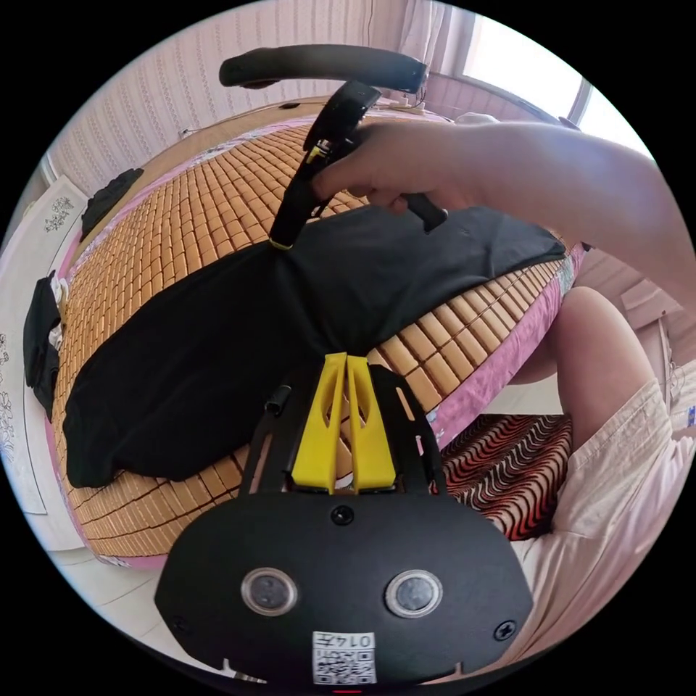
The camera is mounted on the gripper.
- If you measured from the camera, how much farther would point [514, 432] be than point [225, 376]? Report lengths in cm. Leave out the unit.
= 11.9
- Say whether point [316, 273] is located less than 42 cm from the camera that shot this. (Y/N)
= Y
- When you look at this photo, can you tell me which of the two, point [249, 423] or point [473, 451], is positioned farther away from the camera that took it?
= point [473, 451]
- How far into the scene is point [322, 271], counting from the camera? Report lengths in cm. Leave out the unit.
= 21.0
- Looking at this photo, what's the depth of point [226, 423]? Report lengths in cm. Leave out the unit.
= 15.7
